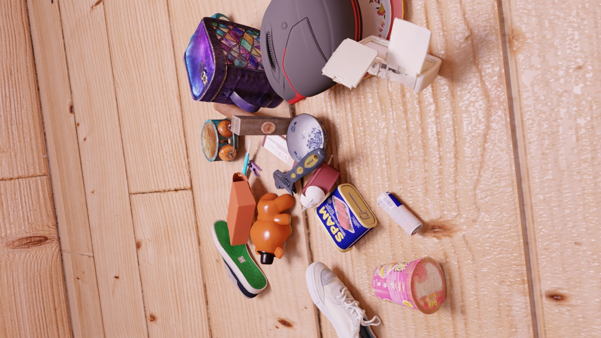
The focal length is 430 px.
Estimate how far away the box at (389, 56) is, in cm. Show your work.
Endpoints: (329, 58), (441, 64)
Actual size: about 17.7 cm
Apparent size = sqrt((441 - 329)^2 + (64 - 58)^2) = 112 px
Depth = focal length * actual size / apparent size = 430 * 17.7 / 112 = 68.0 cm
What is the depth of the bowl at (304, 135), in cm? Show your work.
Endpoints: (298, 114), (298, 161)
Actual size: about 10.4 cm
Apparent size = 161 - 114 = 47 px
Depth = focal length * actual size / apparent size = 430 * 10.4 / 47 = 95.1 cm
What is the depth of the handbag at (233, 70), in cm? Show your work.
Endpoints: (192, 97), (281, 97)
Actual size: about 20.4 cm
Apparent size = 281 - 192 = 89 px
Depth = focal length * actual size / apparent size = 430 * 20.4 / 89 = 98.6 cm
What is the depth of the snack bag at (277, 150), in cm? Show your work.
Endpoints: (263, 139), (296, 163)
Actual size: about 9.7 cm
Apparent size = sqrt((296 - 263)^2 + (163 - 139)^2) = 41 px
Depth = focal length * actual size / apparent size = 430 * 9.7 / 41 = 101.7 cm
